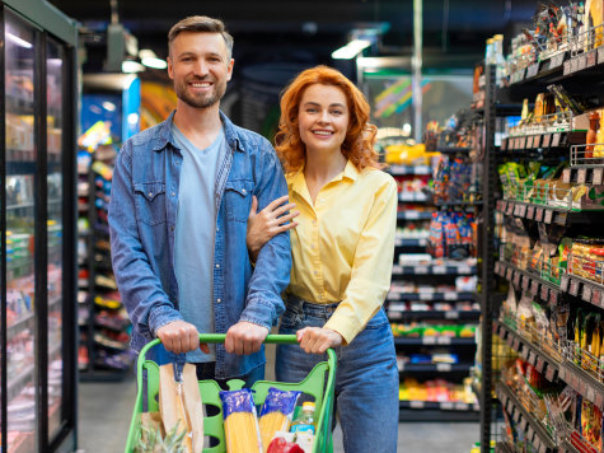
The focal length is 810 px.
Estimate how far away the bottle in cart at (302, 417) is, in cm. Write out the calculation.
Opposite edges: (305, 401), (305, 432)
True size ≈ 8.2 cm
Apparent size = 432 − 401 = 31 px
Depth = focal length × true size / apparent size = 810 × 8.2 / 31 = 214.3 cm
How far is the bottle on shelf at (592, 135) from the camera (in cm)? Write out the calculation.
Opposite edges: (594, 111), (589, 158)
True size ≈ 17.2 cm
Apparent size = √((594 − 589)² + (158 − 111)²) = 47 px
Depth = focal length × true size / apparent size = 810 × 17.2 / 47 = 296.4 cm
